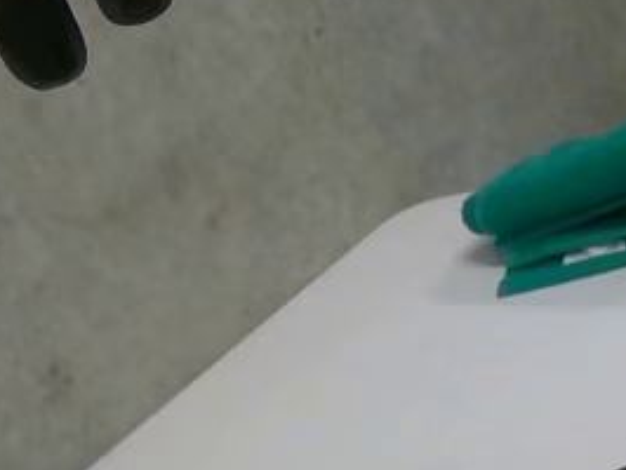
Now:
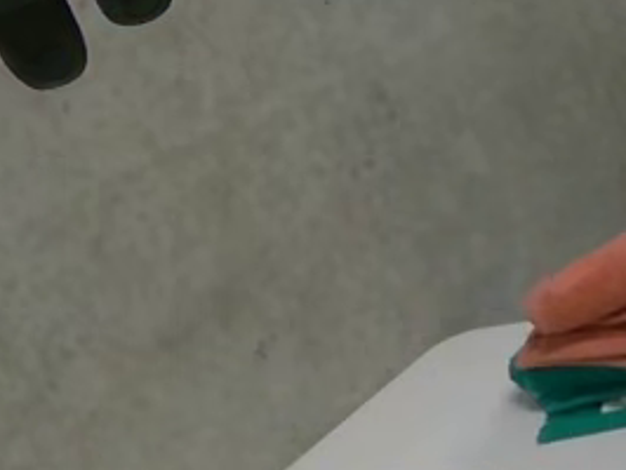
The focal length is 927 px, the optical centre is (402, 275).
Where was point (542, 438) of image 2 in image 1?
[503, 291]
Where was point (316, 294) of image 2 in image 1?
[267, 165]
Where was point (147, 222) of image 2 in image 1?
[84, 85]
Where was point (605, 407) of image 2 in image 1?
[567, 259]
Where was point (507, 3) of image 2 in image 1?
out of view
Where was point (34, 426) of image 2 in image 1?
out of view
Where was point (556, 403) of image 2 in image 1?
[518, 255]
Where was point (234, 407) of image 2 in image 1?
[185, 279]
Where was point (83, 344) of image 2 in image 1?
[23, 211]
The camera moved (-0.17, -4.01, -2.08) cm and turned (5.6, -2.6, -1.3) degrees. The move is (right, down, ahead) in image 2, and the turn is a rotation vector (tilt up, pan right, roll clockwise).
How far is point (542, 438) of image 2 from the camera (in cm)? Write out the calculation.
Match in image 1: (503, 291)
Lens distortion: small
Corrected for the turn = (503, 291) rotated by (-5.6, 2.6, 1.3) degrees = (545, 385)
Parallax in y = 385 − 438 = -53 px
Pixels from centre = 385 − 275 = 110 px
Depth = (focal length × move down − pixels from centre × move ahead) / parallax = (927 × (-4.01) − 110 × (-2.08)) / (-53) = (-3717.27 − (-228.8)) / (-53) = -3488.47 / (-53) = 65.8 cm
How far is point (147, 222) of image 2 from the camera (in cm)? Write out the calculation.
Match in image 1: (84, 85)
Lens distortion: small
Corrected for the turn = (84, 85) rotated by (-5.6, 2.6, 1.3) degrees = (138, 173)
Parallax in y = 173 − 222 = -49 px
Pixels from centre = 173 − 275 = -102 px
Depth = (focal length × move down − pixels from centre × move ahead) / parallax = (927 × (-4.01) − (-102) × (-2.08)) / (-49) = (-3717.27 − 212.16) / (-49) = -3929.43 / (-49) = 80.2 cm
